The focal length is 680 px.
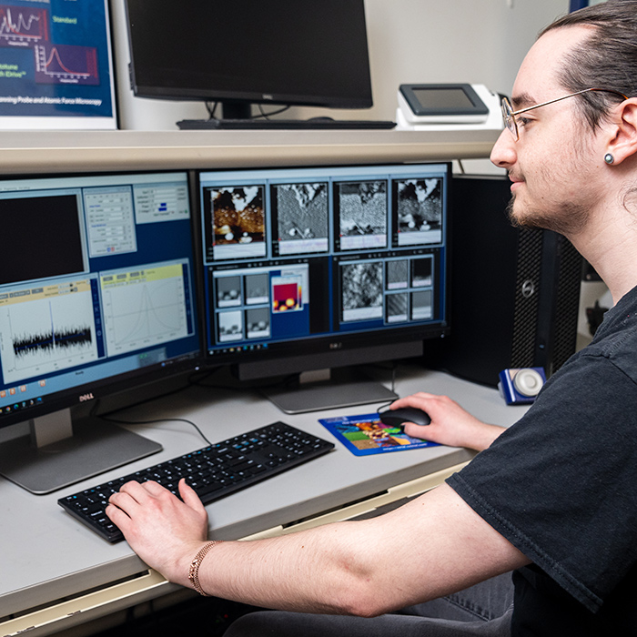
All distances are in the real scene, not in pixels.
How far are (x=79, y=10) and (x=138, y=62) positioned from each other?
0.65ft

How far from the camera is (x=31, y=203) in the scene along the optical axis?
1.08 meters

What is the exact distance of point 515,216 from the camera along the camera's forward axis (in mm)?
1022

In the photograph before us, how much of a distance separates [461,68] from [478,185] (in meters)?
0.66

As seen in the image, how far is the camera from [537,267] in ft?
4.90

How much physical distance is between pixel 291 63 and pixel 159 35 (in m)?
0.31

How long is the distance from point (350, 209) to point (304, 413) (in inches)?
17.4

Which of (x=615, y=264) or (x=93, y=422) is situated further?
(x=93, y=422)

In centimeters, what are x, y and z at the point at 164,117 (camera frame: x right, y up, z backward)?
(-36, 46, -157)

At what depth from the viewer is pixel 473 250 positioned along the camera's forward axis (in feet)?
5.24

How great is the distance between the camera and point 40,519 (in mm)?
1012

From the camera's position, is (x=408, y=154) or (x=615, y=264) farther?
(x=408, y=154)

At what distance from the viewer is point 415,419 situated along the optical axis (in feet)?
4.33

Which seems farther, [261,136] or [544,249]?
[544,249]

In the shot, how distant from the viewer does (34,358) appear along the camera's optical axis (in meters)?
1.11

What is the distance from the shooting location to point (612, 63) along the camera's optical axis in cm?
83

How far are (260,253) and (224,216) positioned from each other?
107 mm

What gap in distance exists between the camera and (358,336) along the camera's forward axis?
1510mm

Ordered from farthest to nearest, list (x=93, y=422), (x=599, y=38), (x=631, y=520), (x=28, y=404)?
1. (x=93, y=422)
2. (x=28, y=404)
3. (x=599, y=38)
4. (x=631, y=520)

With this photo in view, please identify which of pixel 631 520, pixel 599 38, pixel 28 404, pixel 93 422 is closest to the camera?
pixel 631 520

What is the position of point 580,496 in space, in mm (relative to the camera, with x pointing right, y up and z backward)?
(257, -175, -665)

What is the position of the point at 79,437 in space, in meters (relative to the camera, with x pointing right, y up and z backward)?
(-0.45, -0.22, -1.28)

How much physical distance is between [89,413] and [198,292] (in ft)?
1.21
